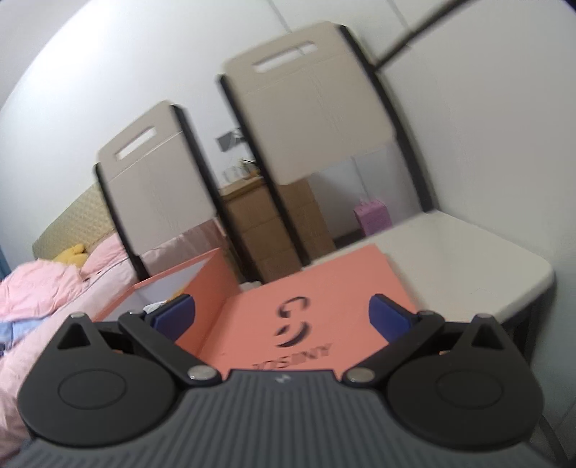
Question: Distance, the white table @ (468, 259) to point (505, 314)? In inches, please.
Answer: Estimated: 5.3 in.

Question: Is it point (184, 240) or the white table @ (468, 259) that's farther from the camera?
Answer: My answer is point (184, 240).

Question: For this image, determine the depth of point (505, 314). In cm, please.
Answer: I'd estimate 21.2 cm.

